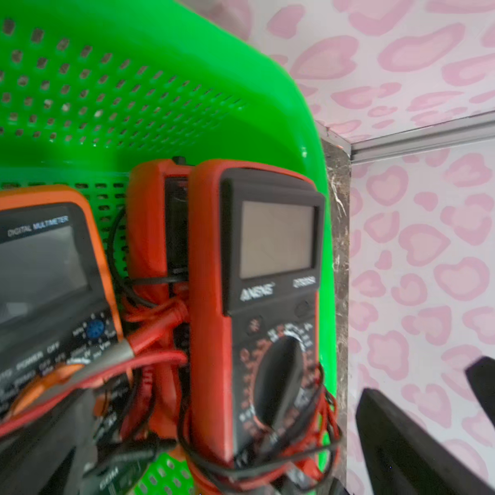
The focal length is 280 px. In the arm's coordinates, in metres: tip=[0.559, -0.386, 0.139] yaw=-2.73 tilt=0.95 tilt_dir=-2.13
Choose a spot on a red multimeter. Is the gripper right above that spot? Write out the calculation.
Red multimeter: at (255, 207)
Spot straight below the gripper: (153, 369)
Offset right in the image: about 0.026 m
Offset up in the image: about 0.066 m
Image right, in the arm's axes = (cos(yaw), sin(yaw)) = (cos(-2.73), sin(-2.73)) = (-0.916, -0.400)
Image up, in the arm's axes = (-sin(yaw), cos(yaw)) = (0.400, -0.916)
Move = offset right * image right + offset up * image up = 0.026 * (-0.916, -0.400) + 0.066 * (0.400, -0.916) = (0.003, -0.071) m
Goal = tip + move = (0.559, -0.386) + (0.003, -0.071) = (0.562, -0.457) m
Distance to move = sqrt(0.003^2 + (-0.071)^2) = 0.071 m
Lined up (within 0.02 m)? 0.071 >= 0.02, so no
